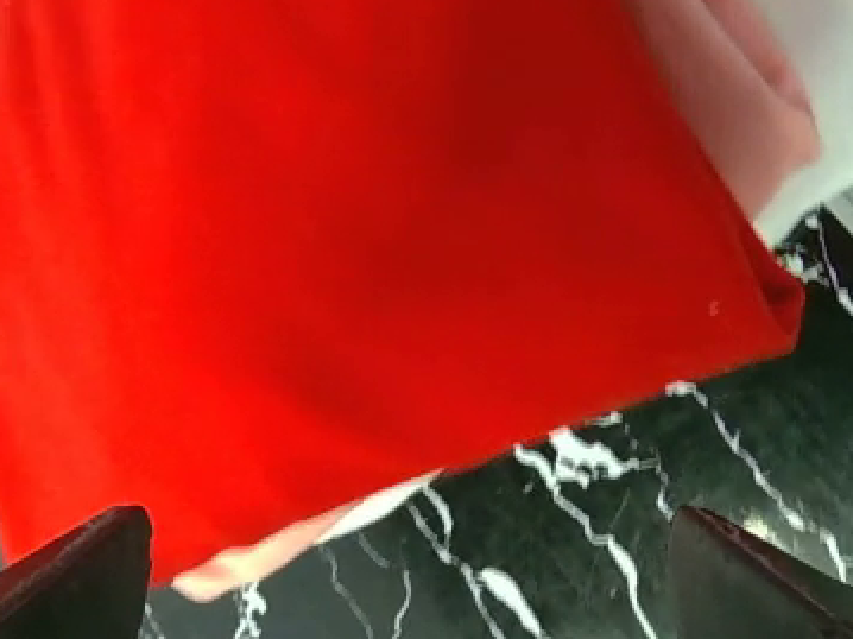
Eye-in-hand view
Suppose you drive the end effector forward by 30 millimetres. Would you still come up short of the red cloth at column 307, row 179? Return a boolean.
true
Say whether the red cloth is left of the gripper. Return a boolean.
true
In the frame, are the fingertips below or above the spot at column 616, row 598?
above
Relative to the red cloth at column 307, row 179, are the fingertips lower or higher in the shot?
lower
